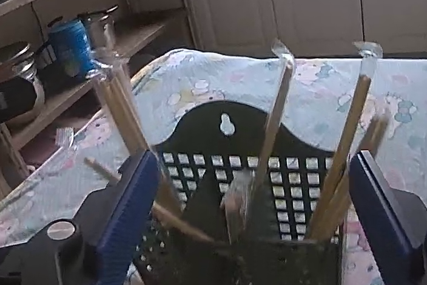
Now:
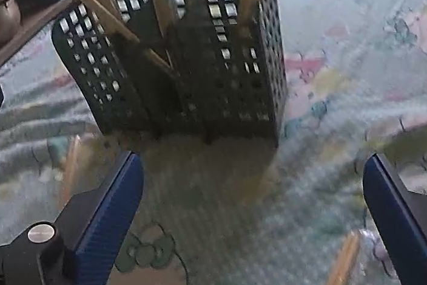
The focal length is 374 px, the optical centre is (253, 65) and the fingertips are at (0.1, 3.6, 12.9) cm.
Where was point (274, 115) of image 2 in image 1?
out of view
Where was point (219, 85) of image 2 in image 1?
[281, 270]
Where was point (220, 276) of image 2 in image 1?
out of view
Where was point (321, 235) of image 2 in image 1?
out of view
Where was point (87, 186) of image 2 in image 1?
out of view
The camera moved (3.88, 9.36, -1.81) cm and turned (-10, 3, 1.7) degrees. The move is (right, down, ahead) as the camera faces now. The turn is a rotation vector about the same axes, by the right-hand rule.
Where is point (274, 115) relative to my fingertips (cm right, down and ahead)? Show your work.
Same point in image 1: out of view, so can't triangulate
Estimated depth ~ 27.5 cm
Right of the camera = (x - centre x) * depth / focal length = (274 - 253) * 27.5 / 374 = 1.5 cm
Down from the camera = (y - centre y) * depth / focal length = (115 - 65) * 27.5 / 374 = 3.7 cm
Offset = (right, down, depth) - fingertips = (1.5, 3.7, 27.5) - (0.1, 3.6, 12.9) = (1.4, 0.1, 14.6) cm
If I closed now, would that point be between the fingertips? no
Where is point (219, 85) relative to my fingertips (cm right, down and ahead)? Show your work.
Same point in image 1: (281, 270)
Lens distortion: too large to triangulate
Estimated depth ~ 27.1 cm
Right of the camera = (x - centre x) * depth / focal length = (219 - 253) * 27.1 / 374 = -2.5 cm
Down from the camera = (y - centre y) * depth / focal length = (85 - 65) * 27.1 / 374 = 1.4 cm
Offset = (right, down, depth) - fingertips = (-2.5, 1.4, 27.1) - (0.1, 3.6, 12.9) = (-2.6, -2.2, 14.2) cm
If I closed now, would that point be between the fingertips? no
